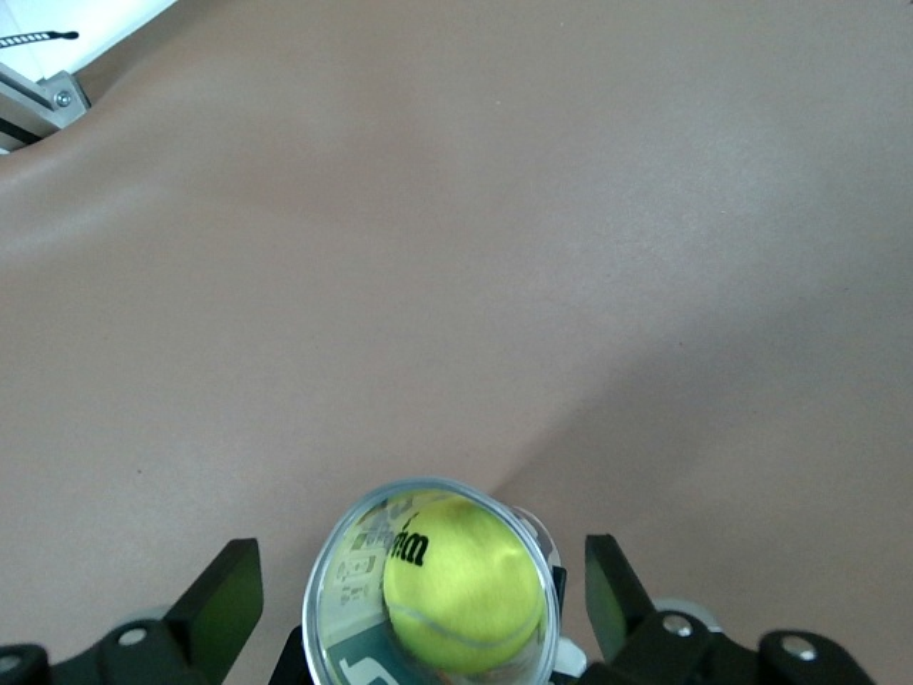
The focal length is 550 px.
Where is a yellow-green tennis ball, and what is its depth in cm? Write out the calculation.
Location: (464, 598)
Endpoints: (393, 545), (530, 636)
Size in the image = sqrt((530 - 393)^2 + (636 - 545)^2) = 164 px
Physical size: about 5.2 cm
Depth = focal length * physical size / size in the image = 550 * 5.2 / 164 = 17.4 cm
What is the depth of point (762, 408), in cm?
35.0
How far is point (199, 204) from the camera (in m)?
0.379
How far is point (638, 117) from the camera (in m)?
0.365
